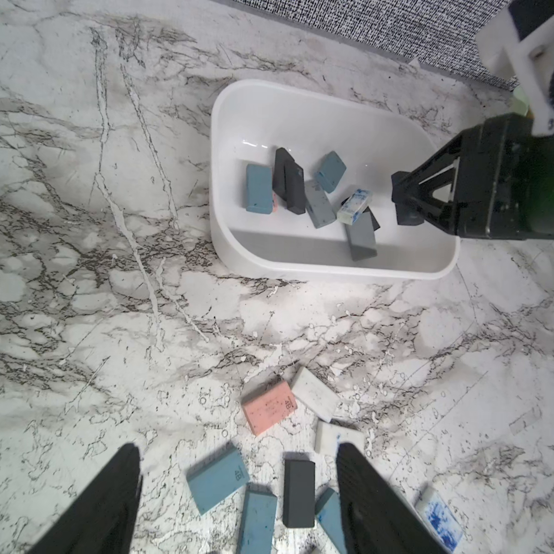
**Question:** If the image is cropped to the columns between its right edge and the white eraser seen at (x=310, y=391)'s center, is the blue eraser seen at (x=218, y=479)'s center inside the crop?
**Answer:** no

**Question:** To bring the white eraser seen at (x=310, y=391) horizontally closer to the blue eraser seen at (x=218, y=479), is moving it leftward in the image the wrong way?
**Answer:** no

